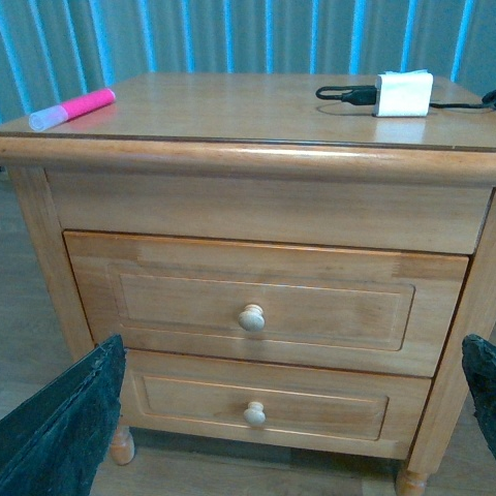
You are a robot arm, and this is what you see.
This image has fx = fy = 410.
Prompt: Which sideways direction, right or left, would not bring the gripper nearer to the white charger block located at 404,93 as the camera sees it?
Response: left

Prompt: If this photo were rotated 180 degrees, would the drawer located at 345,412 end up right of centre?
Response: no

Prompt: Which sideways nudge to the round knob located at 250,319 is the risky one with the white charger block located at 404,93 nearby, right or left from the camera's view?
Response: right

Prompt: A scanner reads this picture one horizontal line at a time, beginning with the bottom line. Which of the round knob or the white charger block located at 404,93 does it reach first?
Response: the round knob

